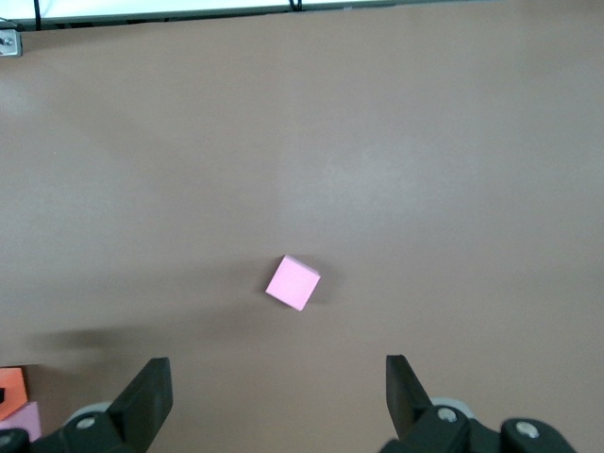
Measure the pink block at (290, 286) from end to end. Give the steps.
True size ≈ 6.8 cm
Edges: (282, 302), (304, 264)
Apparent size = √((304 - 282)² + (302 - 264)²) = 44 px
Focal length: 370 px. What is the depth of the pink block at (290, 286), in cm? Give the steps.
Distance = focal length × true size / apparent size = 370 × 6.8 / 44 = 57.2 cm
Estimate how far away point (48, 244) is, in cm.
60.5
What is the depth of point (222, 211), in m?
0.608
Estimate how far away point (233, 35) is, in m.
0.602
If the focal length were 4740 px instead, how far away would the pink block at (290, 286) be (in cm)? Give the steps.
Distance = focal length × true size / apparent size = 4740 × 6.8 / 44 = 732.5 cm
